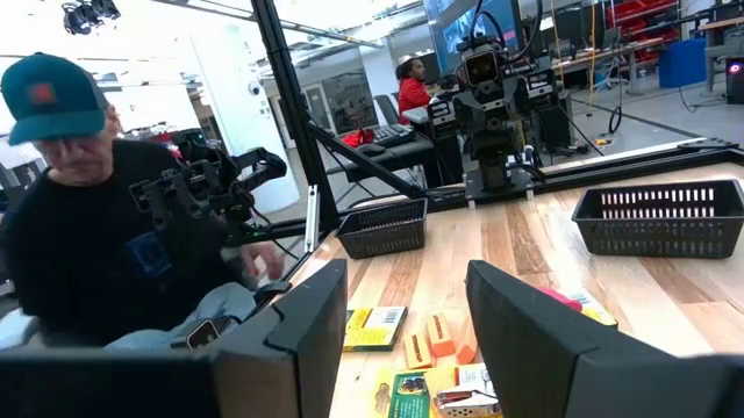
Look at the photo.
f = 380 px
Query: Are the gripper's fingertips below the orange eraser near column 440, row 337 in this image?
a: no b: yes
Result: a: no
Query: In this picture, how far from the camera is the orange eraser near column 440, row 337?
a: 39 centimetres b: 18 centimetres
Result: a: 39 centimetres
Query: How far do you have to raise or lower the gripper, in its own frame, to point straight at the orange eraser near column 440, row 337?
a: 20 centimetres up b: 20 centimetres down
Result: b: 20 centimetres down
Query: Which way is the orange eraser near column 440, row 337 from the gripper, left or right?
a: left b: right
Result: b: right
